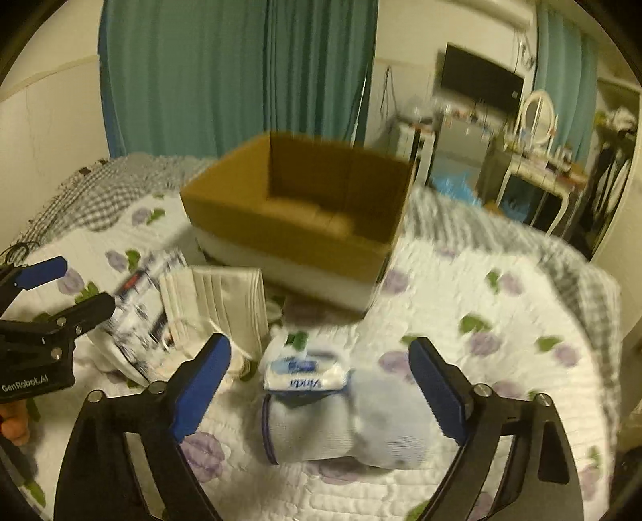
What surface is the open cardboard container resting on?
It is resting on a bed with a white floral quilt.
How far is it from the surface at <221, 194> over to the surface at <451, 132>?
In the real scene, the surface at <221, 194> and the surface at <451, 132> are separated by 168.8 centimetres, point to point.
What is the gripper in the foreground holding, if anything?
Nothing, its jaws are open
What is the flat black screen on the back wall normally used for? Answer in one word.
Watching
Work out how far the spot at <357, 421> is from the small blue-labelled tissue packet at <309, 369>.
The distance separating the spot at <357, 421> and the small blue-labelled tissue packet at <309, 369> is roughly 4.8 centimetres.
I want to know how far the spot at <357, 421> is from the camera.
The image puts the spot at <357, 421> at a depth of 13.7 centimetres.
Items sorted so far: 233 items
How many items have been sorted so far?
So far, 233 items have been sorted.
